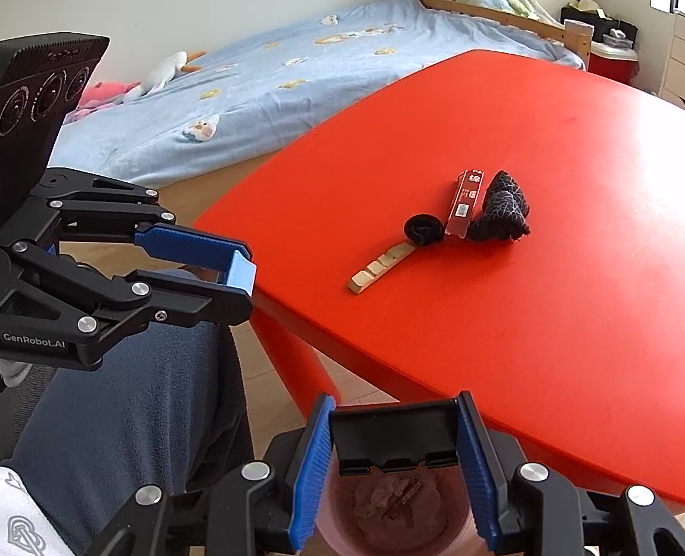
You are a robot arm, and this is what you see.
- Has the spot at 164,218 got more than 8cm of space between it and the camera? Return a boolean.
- true
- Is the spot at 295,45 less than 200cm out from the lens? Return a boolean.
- true
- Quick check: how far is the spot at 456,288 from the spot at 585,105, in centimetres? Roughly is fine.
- 44cm or so.
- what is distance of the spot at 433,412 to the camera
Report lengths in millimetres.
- Roughly 107mm.
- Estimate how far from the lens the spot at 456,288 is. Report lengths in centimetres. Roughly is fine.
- About 25cm from the camera.
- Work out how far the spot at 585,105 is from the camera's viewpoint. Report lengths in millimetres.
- I'd estimate 429mm.
